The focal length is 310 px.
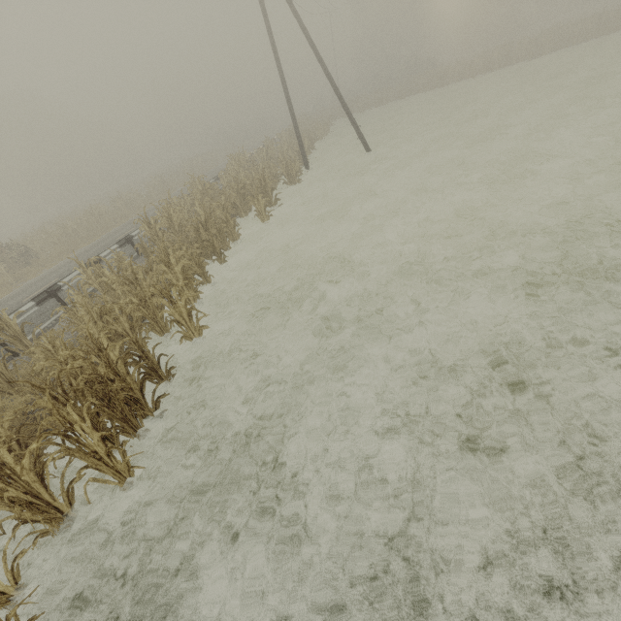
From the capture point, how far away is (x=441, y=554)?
9.77 feet

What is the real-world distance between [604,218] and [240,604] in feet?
30.0

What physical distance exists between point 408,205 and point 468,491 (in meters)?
9.12

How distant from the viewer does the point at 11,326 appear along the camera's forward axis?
7.17 meters

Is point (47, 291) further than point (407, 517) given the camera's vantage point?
Yes

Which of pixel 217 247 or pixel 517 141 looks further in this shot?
pixel 517 141

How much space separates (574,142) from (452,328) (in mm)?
10177

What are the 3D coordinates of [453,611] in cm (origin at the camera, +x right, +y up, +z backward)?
(122, -258, -265)

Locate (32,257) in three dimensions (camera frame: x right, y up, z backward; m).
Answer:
(-18.06, 3.44, -20.17)

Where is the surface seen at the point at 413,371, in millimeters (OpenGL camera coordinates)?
(1607, -943, -4828)

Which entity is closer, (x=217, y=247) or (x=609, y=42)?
(x=217, y=247)

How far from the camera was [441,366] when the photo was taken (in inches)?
187

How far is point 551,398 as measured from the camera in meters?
3.87

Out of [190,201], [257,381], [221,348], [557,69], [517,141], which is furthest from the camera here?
[557,69]

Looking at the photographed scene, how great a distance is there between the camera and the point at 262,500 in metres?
3.89

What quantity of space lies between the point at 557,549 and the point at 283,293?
653 cm

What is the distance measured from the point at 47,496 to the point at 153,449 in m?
1.35

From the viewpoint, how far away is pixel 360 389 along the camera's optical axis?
191 inches

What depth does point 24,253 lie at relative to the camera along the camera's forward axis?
19.1 meters

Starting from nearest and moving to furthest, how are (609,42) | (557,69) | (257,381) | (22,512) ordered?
(22,512)
(257,381)
(557,69)
(609,42)
